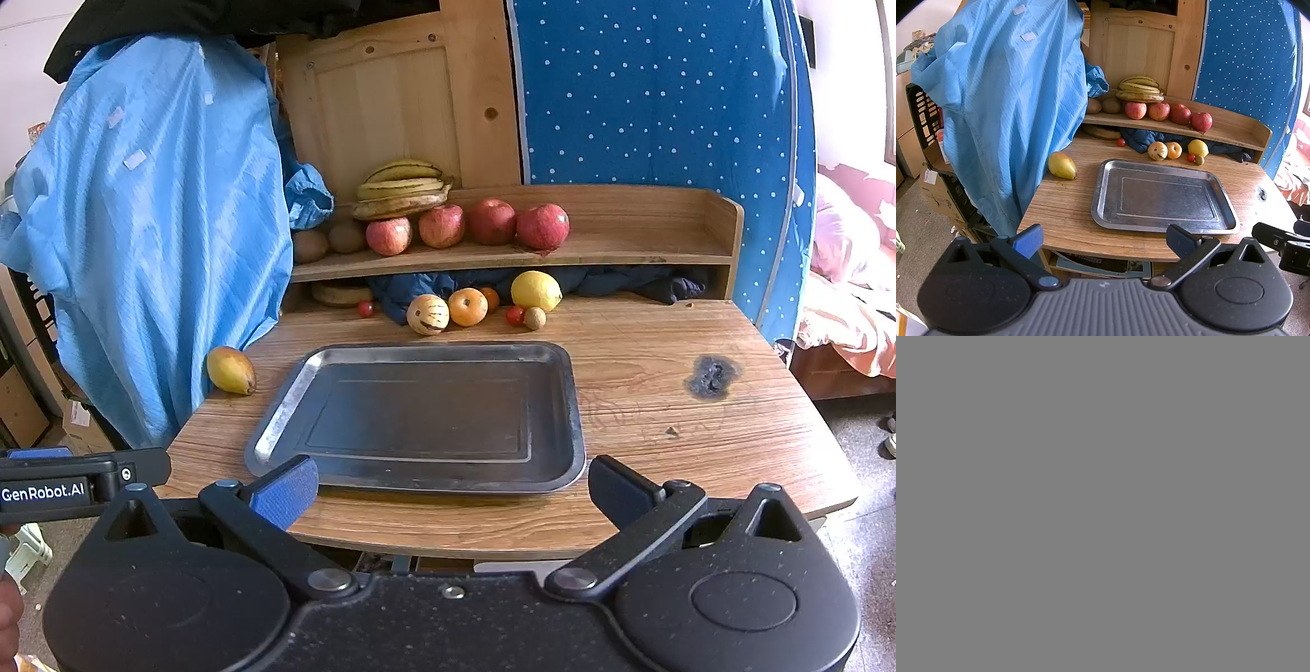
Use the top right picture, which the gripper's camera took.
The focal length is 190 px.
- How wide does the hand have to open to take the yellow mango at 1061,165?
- around 6.6 cm
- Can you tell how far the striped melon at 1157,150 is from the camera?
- around 47.8 cm
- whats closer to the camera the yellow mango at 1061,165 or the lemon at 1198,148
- the yellow mango
